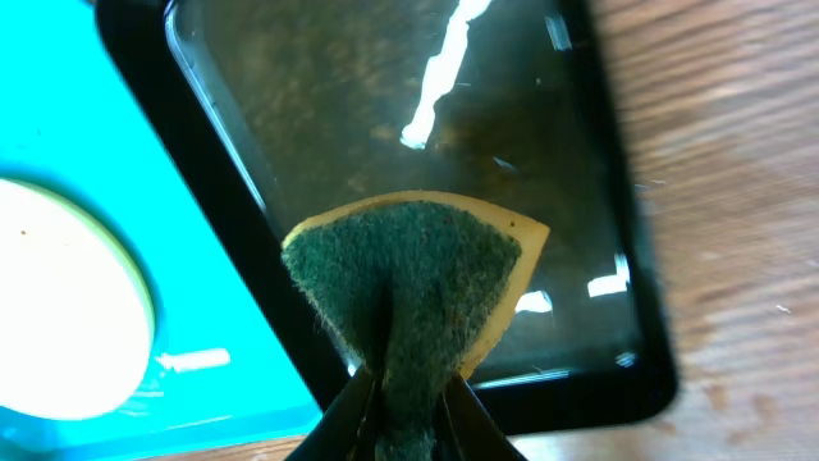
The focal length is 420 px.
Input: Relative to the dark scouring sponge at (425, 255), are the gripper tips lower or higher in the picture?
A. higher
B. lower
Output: B
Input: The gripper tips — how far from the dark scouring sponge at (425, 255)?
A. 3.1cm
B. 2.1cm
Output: A
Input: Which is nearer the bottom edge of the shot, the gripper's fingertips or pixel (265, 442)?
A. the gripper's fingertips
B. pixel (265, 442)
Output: B
